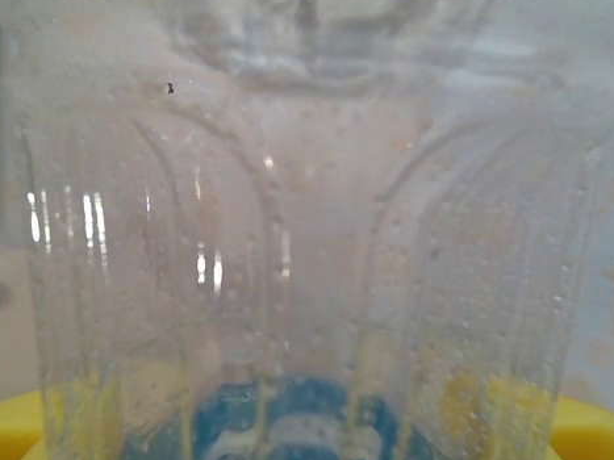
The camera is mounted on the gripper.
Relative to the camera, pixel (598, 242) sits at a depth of 16.3 inches.
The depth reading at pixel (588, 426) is 2.8 inches.
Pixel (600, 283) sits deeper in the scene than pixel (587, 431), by 14.0 inches.
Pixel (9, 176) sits 18.8 inches from the camera.
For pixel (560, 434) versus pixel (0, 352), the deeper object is pixel (0, 352).
